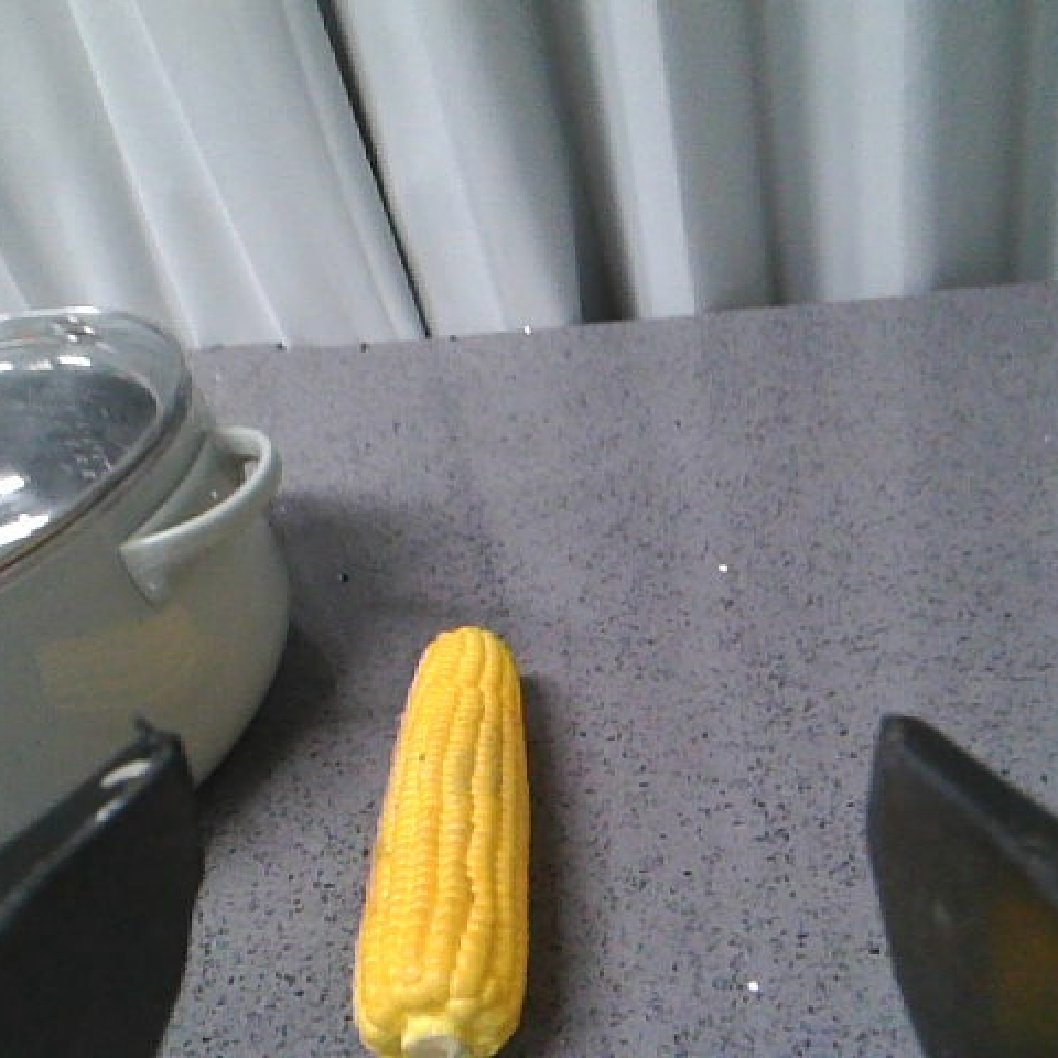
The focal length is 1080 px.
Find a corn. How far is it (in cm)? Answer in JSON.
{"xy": [439, 953], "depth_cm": 29.1}
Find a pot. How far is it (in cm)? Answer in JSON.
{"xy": [47, 571], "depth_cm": 33.3}
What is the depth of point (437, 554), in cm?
52.3
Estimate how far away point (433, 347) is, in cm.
71.3
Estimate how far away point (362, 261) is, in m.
0.712
